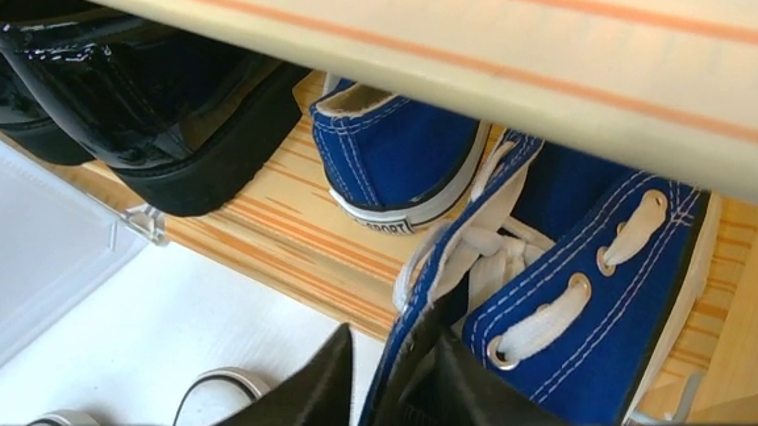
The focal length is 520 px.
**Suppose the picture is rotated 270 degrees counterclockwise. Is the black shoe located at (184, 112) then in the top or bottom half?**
Top.

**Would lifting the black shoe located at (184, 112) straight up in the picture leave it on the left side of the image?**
Yes.

